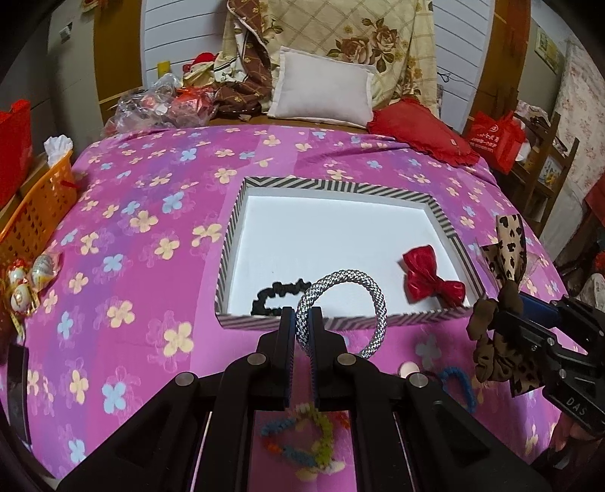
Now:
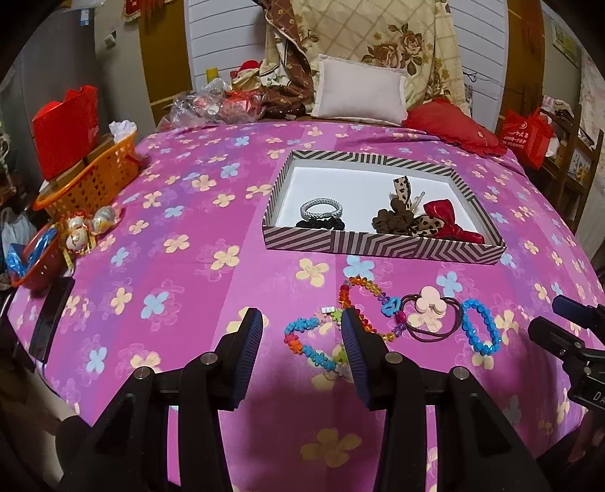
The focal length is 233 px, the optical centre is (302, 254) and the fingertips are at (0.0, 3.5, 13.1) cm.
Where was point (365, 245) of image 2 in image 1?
[338, 325]
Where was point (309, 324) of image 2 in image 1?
[285, 426]
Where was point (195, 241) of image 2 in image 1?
[140, 312]
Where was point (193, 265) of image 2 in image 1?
[143, 348]
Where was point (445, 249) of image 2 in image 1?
[427, 317]
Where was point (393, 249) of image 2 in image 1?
[371, 325]
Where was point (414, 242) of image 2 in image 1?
[394, 318]
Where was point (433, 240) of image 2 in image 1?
[415, 314]
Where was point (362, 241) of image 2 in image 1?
[337, 323]
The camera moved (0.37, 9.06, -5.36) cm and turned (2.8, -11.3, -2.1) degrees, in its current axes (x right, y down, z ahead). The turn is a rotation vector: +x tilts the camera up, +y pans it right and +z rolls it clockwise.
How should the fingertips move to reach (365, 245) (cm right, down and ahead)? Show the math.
Same point in image 1: (338, 325)
Lens distortion: small
Without the rotation = (338, 325) rotated by (-2.8, 11.3, 2.1) degrees = (385, 344)
Parallax in y = 344 - 245 = 99 px
Pixels from centre = 344 - 254 = 90 px
Depth = (focal length * move down - pixels from centre * move ahead) / parallax = (233 * 9.06 - 90 * (-5.36)) / 99 = (2110.98 - (-482.4)) / 99 = 2593.38 / 99 = 26.2 cm
Right of the camera = (x - centre x) * depth / focal length = (365 - 302) * 26.2 / 233 = 7.1 cm
Down from the camera = (y - centre y) * depth / focal length = (245 - 254) * 26.2 / 233 = -1.0 cm
Offset = (right, down, depth) - fingertips = (7.1, -1.0, 26.2) - (0.0, 3.5, 13.1) = (7.1, -4.5, 13.1) cm
Between the fingers? no
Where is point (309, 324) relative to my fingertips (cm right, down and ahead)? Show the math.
Same point in image 1: (285, 426)
Lens distortion: too large to triangulate
Depth by eye ≈ 20.4 cm
Right of the camera ≈ 0.6 cm
Down from the camera ≈ 6.4 cm
Offset = (right, down, depth) - fingertips = (0.6, 6.4, 20.4) - (0.0, 3.5, 13.1) = (0.6, 2.9, 7.3) cm
Between the fingers? no
